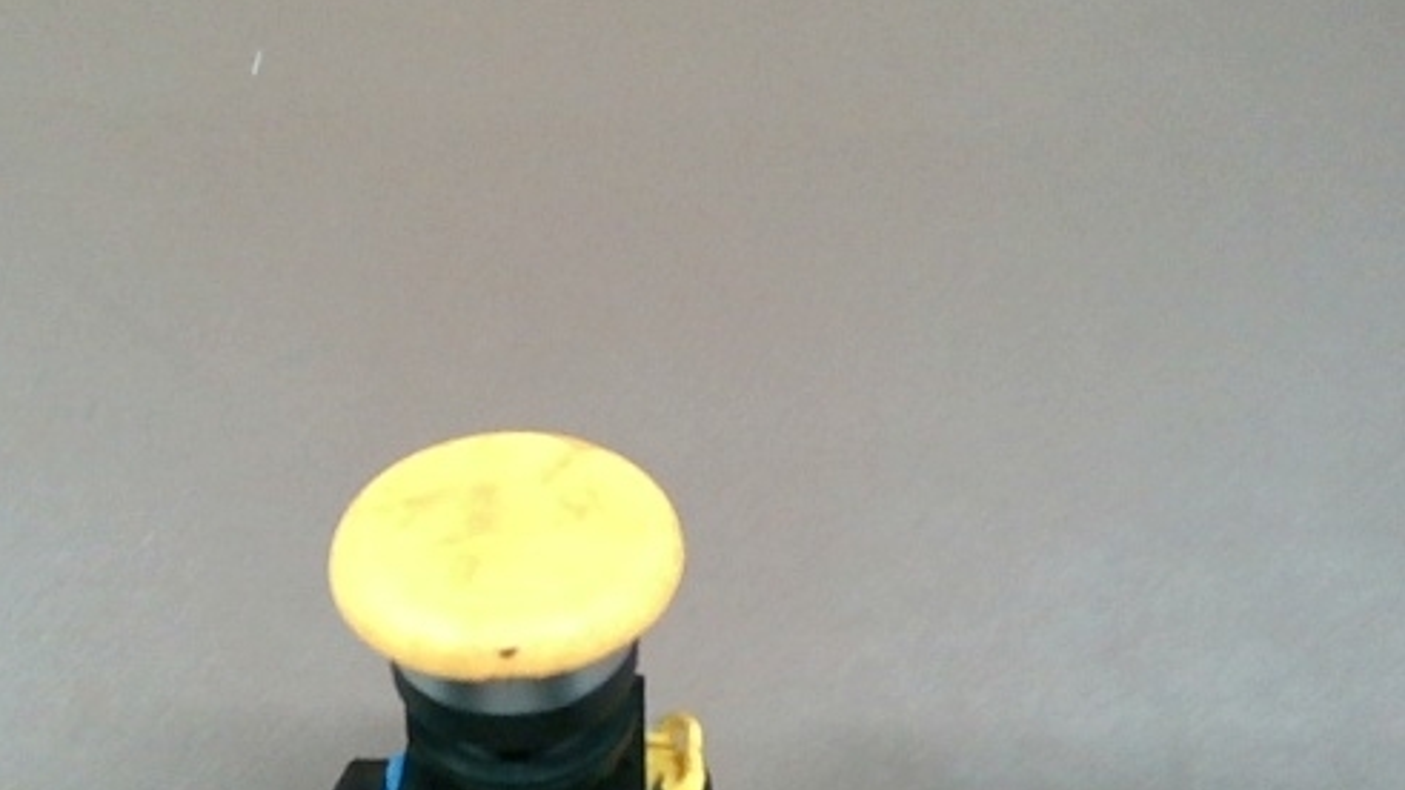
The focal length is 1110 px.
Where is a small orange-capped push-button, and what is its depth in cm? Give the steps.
Location: (507, 553)
Endpoints: (330, 558), (682, 558)
Size in the image = 682 - 330 = 352 px
Physical size: about 3.8 cm
Depth = focal length * physical size / size in the image = 1110 * 3.8 / 352 = 12.0 cm
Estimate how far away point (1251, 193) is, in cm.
27.7
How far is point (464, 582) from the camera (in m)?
0.115
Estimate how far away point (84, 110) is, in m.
0.302
